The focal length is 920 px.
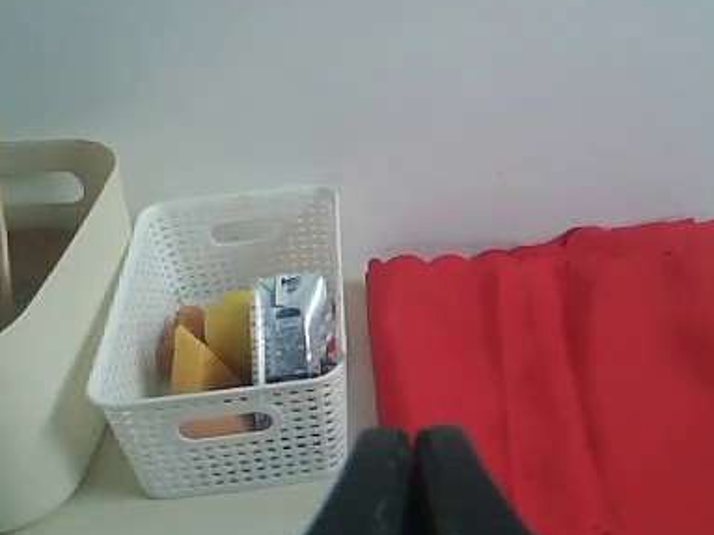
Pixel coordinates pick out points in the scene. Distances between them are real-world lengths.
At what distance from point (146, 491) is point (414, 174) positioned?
0.971 feet

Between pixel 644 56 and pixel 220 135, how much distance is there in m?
0.310

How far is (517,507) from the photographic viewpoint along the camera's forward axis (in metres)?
0.523

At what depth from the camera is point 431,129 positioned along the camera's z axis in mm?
675

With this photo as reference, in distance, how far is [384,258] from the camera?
2.445 ft

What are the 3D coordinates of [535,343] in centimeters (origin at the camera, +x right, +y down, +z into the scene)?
(12.5, 5.3, 63.6)

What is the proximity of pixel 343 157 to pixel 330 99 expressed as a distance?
0.161 feet

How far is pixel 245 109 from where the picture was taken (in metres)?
0.667

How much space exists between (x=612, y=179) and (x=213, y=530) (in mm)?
385

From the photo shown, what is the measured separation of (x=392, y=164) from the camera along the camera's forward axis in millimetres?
693

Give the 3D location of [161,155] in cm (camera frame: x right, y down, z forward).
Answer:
(-14.6, -8.4, 69.2)

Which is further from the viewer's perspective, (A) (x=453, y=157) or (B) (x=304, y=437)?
(A) (x=453, y=157)

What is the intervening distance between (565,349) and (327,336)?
0.170 m

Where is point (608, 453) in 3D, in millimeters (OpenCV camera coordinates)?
(151, 112, 551)

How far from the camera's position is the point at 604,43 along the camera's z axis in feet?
2.072

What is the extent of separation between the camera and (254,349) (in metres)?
0.570

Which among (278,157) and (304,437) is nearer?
(304,437)

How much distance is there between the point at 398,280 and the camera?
2.275 ft

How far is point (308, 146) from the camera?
685mm

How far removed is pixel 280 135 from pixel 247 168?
0.130 ft
